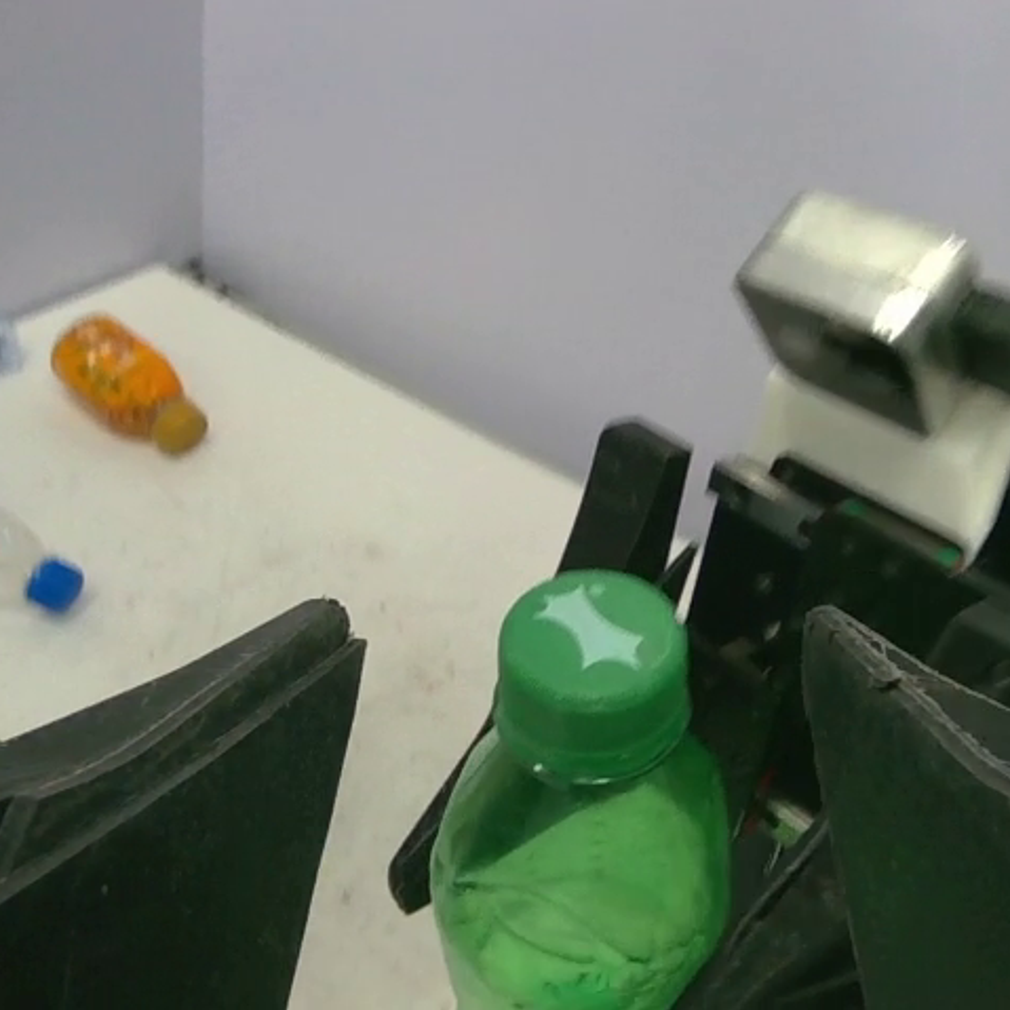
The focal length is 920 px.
Any idea how wide the green cap at pixel [593, 652] is? Answer: 2.8 centimeters
Find the true width of the orange juice bottle. Answer: 6.4 centimeters
What is the maximum extent of the orange juice bottle? Answer: 12.8 centimeters
